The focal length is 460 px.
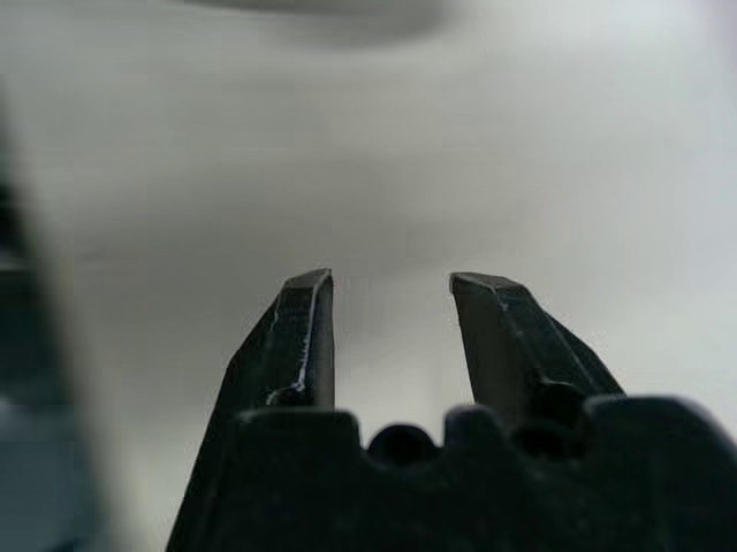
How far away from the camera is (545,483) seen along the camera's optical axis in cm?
5.3

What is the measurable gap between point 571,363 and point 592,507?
0.83 inches

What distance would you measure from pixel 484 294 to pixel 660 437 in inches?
1.35

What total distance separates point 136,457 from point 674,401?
0.398 feet

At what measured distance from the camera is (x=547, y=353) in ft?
0.22

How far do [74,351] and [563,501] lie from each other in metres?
0.13

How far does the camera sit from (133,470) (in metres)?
0.12

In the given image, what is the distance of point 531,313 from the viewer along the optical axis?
0.07 metres

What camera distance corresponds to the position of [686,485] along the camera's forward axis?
0.05 metres

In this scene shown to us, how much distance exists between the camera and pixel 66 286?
0.13 m

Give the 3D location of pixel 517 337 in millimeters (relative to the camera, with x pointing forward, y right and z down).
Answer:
(69, 23, 10)

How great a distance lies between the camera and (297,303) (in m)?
0.08

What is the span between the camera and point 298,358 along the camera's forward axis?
67 millimetres

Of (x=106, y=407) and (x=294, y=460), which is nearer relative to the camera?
(x=294, y=460)

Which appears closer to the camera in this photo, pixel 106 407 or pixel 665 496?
pixel 665 496

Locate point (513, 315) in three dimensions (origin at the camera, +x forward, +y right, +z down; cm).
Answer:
(7.4, 2.4, 0.7)

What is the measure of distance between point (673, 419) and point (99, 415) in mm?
129

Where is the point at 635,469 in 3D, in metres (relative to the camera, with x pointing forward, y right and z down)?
(0.054, 0.032, 0.024)

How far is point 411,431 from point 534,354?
22mm

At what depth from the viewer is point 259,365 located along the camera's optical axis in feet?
0.22
